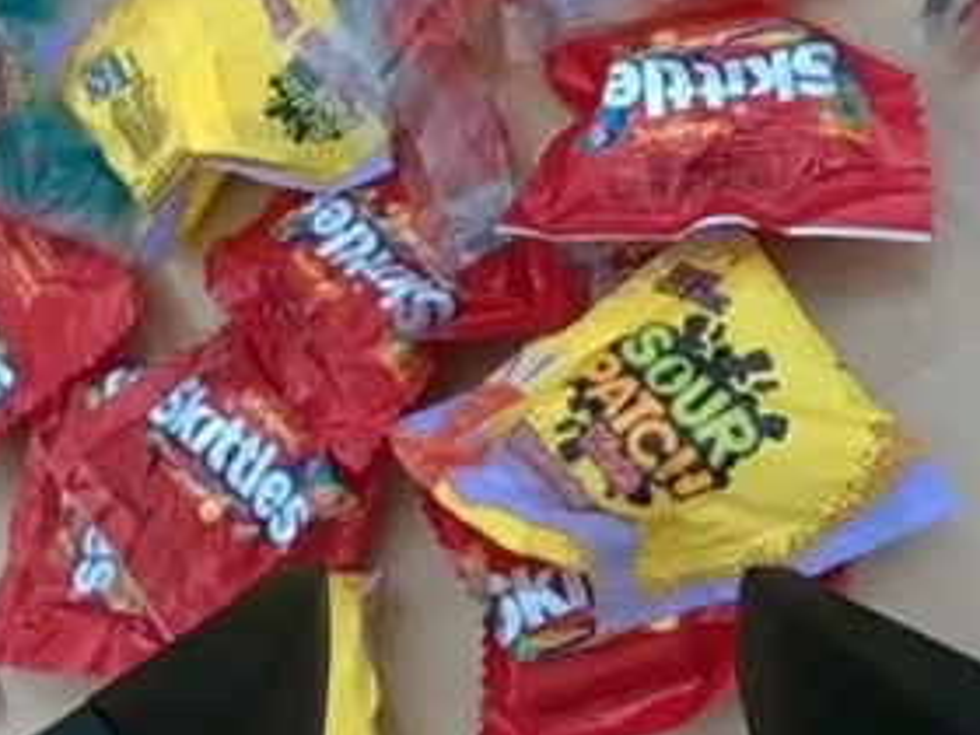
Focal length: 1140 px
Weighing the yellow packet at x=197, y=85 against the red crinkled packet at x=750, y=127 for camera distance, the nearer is the red crinkled packet.
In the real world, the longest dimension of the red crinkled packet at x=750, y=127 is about 7.0 centimeters.
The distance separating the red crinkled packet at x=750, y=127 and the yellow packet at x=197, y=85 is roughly 13.1 centimeters.
